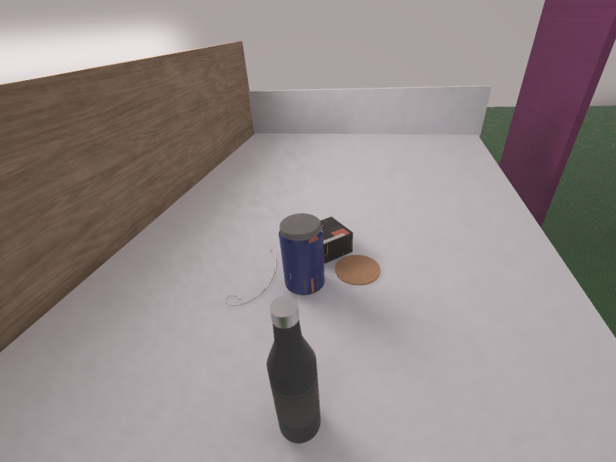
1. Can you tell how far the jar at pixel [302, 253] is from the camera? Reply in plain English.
Along the camera's viewing axis, the jar at pixel [302, 253] is 24.0 in out.
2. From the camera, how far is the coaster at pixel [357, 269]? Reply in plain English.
The distance from the camera to the coaster at pixel [357, 269] is 28.6 in.
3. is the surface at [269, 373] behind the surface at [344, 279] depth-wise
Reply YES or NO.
NO
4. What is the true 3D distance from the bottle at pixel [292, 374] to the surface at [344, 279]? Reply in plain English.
The distance from the bottle at pixel [292, 374] to the surface at [344, 279] is 14.1 in.
